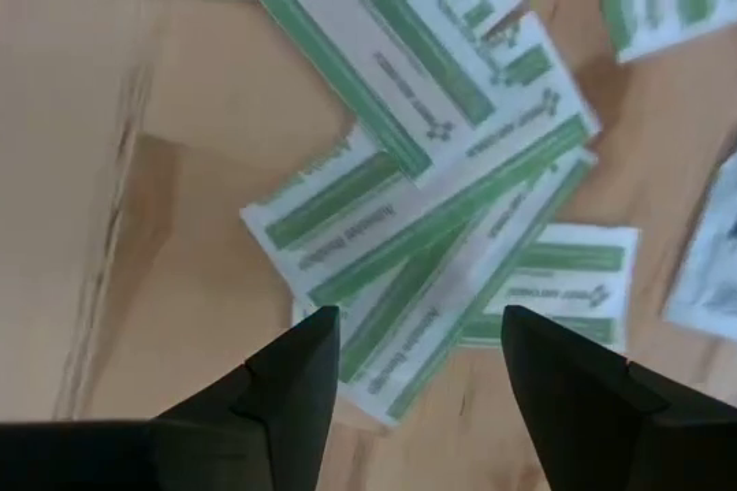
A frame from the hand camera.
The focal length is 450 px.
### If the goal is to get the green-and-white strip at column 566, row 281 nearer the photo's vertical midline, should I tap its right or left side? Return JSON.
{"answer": "right"}

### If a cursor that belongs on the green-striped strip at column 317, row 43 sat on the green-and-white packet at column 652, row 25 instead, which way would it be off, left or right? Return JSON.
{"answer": "right"}

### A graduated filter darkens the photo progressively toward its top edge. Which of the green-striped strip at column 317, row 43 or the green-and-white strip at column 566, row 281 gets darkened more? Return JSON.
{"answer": "the green-striped strip"}

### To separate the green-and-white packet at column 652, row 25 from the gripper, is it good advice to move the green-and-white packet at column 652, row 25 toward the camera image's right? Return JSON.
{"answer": "yes"}

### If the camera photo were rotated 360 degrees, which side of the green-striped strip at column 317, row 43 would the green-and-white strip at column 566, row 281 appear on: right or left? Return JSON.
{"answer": "right"}

